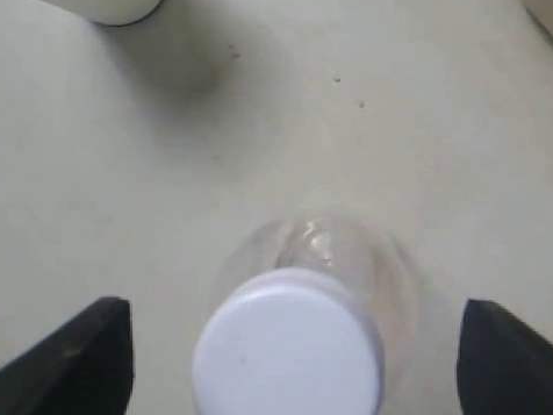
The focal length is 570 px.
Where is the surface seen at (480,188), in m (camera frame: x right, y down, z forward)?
(0.092, -0.008, 0.256)

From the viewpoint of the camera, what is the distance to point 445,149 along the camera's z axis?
0.258 meters

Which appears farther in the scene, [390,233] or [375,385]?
[390,233]

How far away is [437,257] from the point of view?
260mm

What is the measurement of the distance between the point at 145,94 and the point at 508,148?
0.173 metres

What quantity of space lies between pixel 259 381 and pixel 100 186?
195 millimetres

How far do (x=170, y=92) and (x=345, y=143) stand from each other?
0.089 meters

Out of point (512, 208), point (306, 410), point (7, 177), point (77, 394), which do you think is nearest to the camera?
point (77, 394)

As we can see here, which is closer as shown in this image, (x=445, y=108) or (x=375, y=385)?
(x=375, y=385)

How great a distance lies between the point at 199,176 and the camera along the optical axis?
0.914 feet

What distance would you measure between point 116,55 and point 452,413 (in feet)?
0.760

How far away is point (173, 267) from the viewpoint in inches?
11.12

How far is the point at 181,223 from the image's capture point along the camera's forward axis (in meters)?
0.281

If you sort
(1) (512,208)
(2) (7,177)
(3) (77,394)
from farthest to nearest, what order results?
(2) (7,177), (1) (512,208), (3) (77,394)

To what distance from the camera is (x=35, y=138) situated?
0.293m

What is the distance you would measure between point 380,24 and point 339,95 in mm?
37

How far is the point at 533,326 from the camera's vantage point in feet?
0.834

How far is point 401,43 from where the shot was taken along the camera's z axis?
0.260 meters

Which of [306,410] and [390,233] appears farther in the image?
[390,233]

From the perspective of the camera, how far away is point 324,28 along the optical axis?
0.873ft

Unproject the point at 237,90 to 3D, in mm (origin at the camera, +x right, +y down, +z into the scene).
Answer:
(-19, -56, 274)

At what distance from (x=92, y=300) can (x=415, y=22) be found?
20.5 centimetres

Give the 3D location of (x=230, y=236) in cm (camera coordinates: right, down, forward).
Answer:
(-2.2, 1.4, 27.7)
